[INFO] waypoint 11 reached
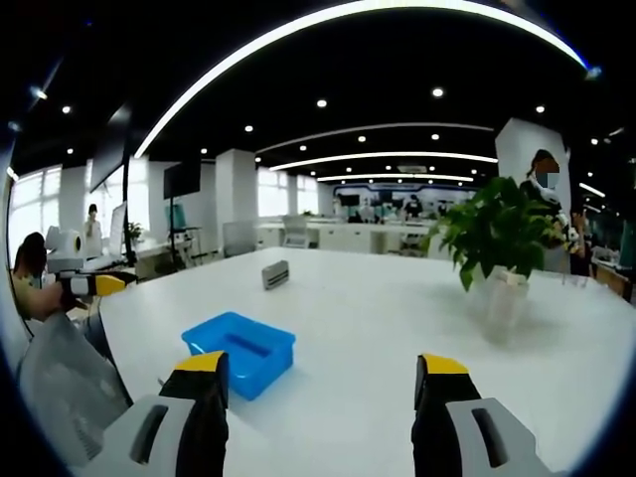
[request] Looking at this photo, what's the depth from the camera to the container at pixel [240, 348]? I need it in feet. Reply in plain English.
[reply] In camera coordinates, the container at pixel [240, 348] has a depth of 1.1 ft.
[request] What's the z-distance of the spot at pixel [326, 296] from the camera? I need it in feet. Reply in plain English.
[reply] The estimated depth of the spot at pixel [326, 296] from the camera is 1.9 ft.
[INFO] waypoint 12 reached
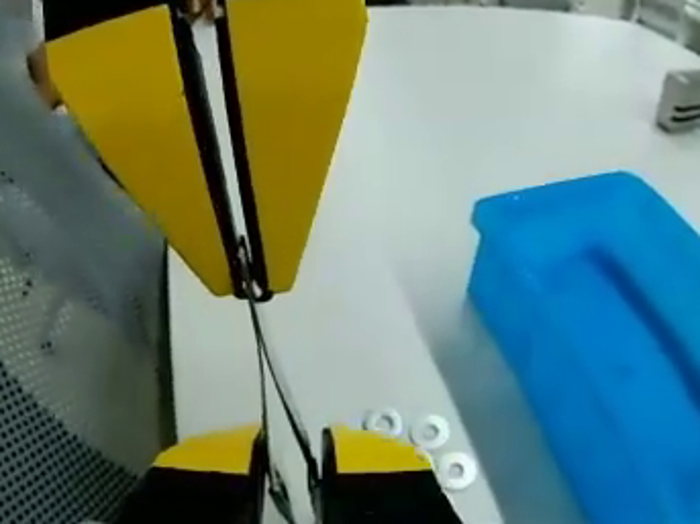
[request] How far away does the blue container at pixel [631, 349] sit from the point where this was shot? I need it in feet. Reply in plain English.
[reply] The camera's distance to the blue container at pixel [631, 349] comes out to 0.6 ft.
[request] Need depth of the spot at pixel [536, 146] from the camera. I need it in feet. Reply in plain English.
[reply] The photo places the spot at pixel [536, 146] at a depth of 1.1 ft.
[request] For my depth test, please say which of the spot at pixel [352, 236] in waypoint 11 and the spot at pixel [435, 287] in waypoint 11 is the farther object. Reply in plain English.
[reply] Between the spot at pixel [435, 287] in waypoint 11 and the spot at pixel [352, 236] in waypoint 11, the one that lies farther from the camera is the spot at pixel [352, 236] in waypoint 11.
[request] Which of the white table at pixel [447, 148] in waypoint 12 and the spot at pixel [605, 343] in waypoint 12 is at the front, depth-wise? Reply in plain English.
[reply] For the white table at pixel [447, 148] in waypoint 12 versus the spot at pixel [605, 343] in waypoint 12, closer to the camera is the spot at pixel [605, 343] in waypoint 12.
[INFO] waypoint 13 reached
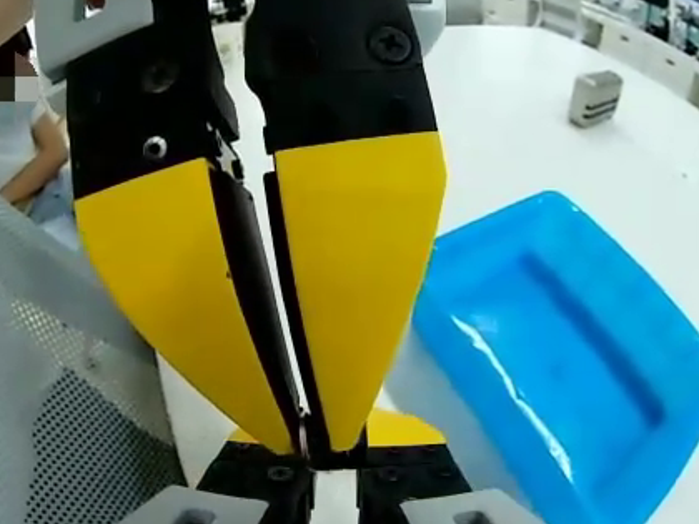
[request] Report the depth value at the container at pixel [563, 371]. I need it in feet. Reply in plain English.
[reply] Relative to the camera, the container at pixel [563, 371] sits at a depth of 0.5 ft.
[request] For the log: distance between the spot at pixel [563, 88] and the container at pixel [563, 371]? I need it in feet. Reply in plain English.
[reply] The actual distance between the spot at pixel [563, 88] and the container at pixel [563, 371] is close to 1.6 ft.
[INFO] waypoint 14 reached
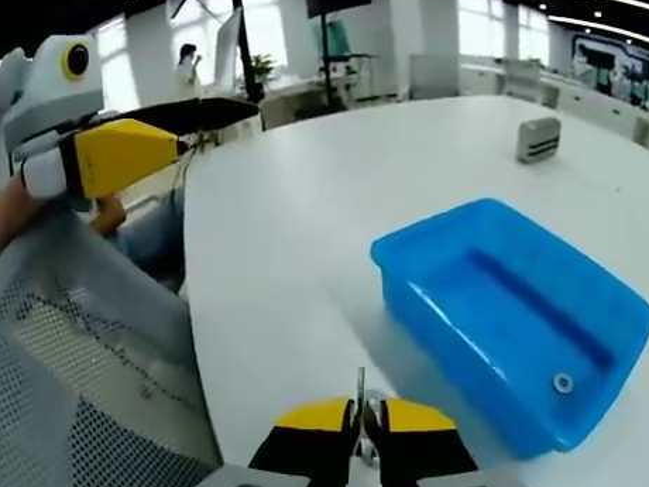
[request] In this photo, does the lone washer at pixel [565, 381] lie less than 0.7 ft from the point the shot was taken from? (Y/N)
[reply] Y
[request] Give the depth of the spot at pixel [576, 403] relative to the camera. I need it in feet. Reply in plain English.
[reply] The spot at pixel [576, 403] lies at roughly 0.4 ft from the camera.
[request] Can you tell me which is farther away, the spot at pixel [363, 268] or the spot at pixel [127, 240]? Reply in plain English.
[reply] Between the spot at pixel [363, 268] and the spot at pixel [127, 240], the greater distance from the camera belongs to the spot at pixel [127, 240].
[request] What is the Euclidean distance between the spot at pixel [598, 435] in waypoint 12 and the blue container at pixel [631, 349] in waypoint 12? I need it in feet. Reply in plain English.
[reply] The Euclidean distance from the spot at pixel [598, 435] in waypoint 12 to the blue container at pixel [631, 349] in waypoint 12 measures 0.3 ft.
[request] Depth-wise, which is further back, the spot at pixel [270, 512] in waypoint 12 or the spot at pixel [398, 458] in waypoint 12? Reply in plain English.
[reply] As for the spot at pixel [270, 512] in waypoint 12 and the spot at pixel [398, 458] in waypoint 12, the farther away is the spot at pixel [270, 512] in waypoint 12.
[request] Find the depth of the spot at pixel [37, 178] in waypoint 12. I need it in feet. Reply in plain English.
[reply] The depth of the spot at pixel [37, 178] in waypoint 12 is 0.5 ft.
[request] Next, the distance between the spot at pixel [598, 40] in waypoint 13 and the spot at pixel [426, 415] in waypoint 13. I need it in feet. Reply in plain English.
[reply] The 3D distance between the spot at pixel [598, 40] in waypoint 13 and the spot at pixel [426, 415] in waypoint 13 comes to 9.9 ft.
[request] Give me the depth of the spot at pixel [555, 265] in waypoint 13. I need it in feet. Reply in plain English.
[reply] The camera is separated from the spot at pixel [555, 265] in waypoint 13 by 0.7 ft.
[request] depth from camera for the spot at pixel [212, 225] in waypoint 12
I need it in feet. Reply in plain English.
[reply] The spot at pixel [212, 225] in waypoint 12 has a depth from the camera of 0.2 ft.
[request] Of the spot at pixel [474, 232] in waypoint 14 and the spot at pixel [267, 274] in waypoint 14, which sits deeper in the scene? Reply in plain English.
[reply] Out of the spot at pixel [474, 232] in waypoint 14 and the spot at pixel [267, 274] in waypoint 14, the one further from the camera is the spot at pixel [267, 274] in waypoint 14.
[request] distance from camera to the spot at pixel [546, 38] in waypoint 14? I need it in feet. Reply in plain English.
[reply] The estimated depth of the spot at pixel [546, 38] in waypoint 14 from the camera is 12.3 ft.
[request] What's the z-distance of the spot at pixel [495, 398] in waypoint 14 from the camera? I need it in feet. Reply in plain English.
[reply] The camera sees the spot at pixel [495, 398] in waypoint 14 at a depth of 0.4 ft.
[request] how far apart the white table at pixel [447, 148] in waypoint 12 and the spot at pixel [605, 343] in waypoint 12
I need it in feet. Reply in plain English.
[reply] The white table at pixel [447, 148] in waypoint 12 and the spot at pixel [605, 343] in waypoint 12 are 0.6 ft apart.
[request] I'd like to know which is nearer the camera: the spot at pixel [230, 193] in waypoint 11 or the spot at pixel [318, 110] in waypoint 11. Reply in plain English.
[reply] For the spot at pixel [230, 193] in waypoint 11 versus the spot at pixel [318, 110] in waypoint 11, closer to the camera is the spot at pixel [318, 110] in waypoint 11.
